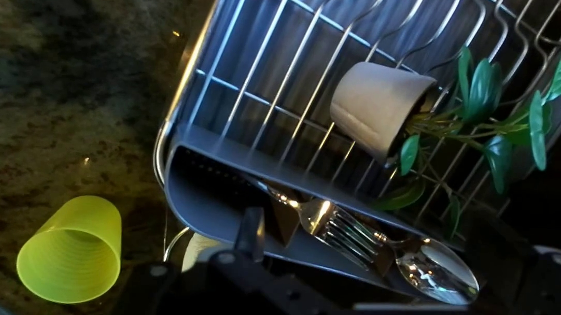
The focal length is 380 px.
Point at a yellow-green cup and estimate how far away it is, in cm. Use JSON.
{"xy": [75, 248], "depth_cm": 36.9}
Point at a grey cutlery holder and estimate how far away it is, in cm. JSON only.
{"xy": [217, 150], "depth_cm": 25.9}
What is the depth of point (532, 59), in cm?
37.8
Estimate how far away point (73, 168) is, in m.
0.366
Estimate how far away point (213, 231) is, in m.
0.257
